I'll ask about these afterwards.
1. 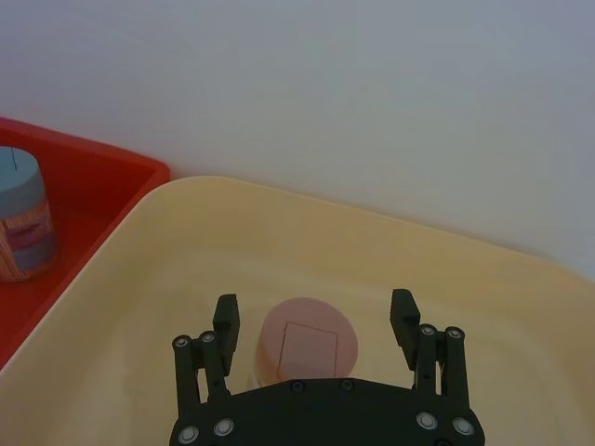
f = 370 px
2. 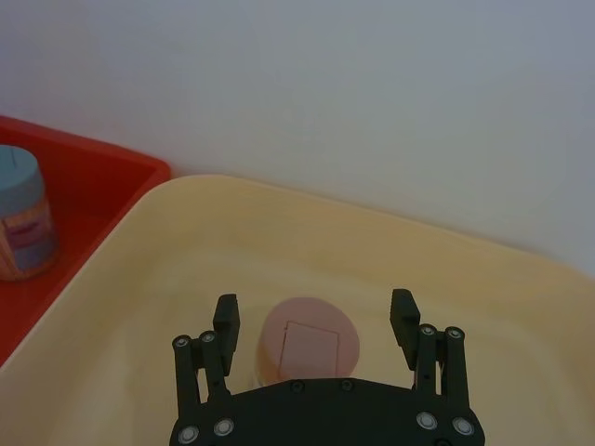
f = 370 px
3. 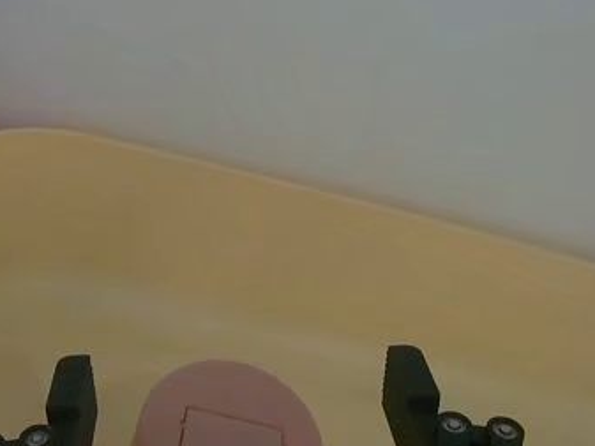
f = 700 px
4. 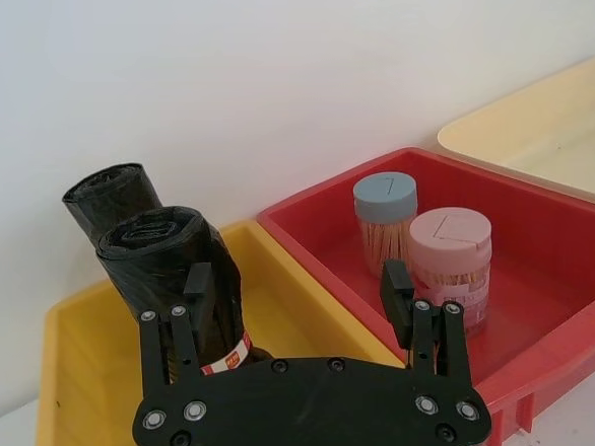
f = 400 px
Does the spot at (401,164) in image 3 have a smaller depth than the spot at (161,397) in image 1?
No.
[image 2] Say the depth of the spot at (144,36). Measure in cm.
~22.9 cm.
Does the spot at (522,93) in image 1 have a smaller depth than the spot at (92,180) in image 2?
Yes.
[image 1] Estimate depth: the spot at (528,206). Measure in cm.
~25.7 cm.
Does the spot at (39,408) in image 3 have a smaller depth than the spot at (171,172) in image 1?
Yes.
